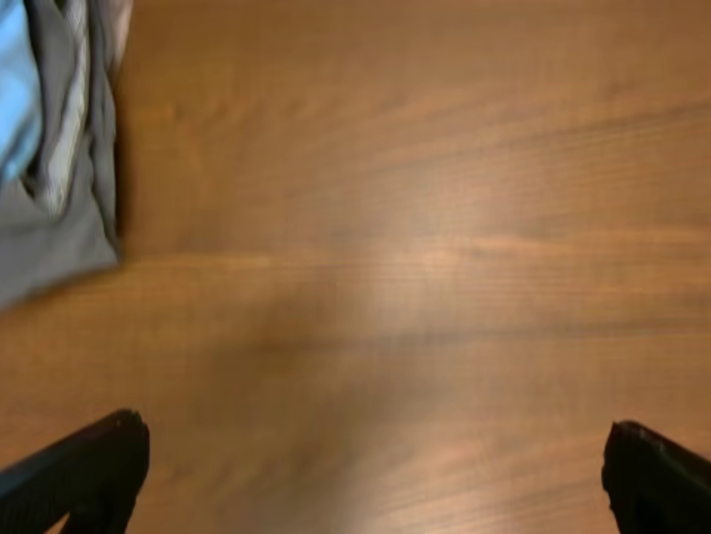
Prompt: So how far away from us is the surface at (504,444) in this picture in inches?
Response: Its depth is about 14.7 inches.

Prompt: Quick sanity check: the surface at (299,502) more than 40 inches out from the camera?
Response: No

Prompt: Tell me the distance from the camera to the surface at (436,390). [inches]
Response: The depth is 14.8 inches.

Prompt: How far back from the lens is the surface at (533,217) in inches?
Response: Depth: 15.0 inches.

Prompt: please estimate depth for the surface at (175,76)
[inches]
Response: 15.4 inches.

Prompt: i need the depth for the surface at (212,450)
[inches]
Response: I'd estimate 14.9 inches.

